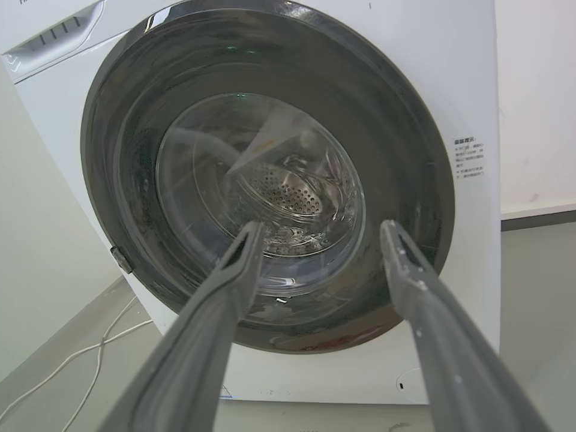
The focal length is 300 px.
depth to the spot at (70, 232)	115.5 centimetres
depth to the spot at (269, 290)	48.7 centimetres
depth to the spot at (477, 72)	27.2 centimetres
